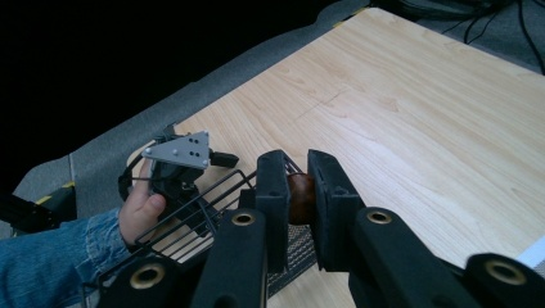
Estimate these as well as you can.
> Work out whether the surface at column 77, row 167 or the surface at column 527, row 109 is the more distant one.
surface at column 77, row 167
> How do the surface at column 388, row 117 and the surface at column 509, row 244 compare, which is closer to the camera?
surface at column 509, row 244
> Is the surface at column 370, row 98 or is the surface at column 86, row 239 the farther one from the camera?
surface at column 370, row 98
> From this vantage point, how far off is the surface at column 442, row 132 (centimetres)?
38.5
> I'd like to know the distance between the surface at column 442, row 132 and the surface at column 77, row 167. (Unit: centimetres)
170.2
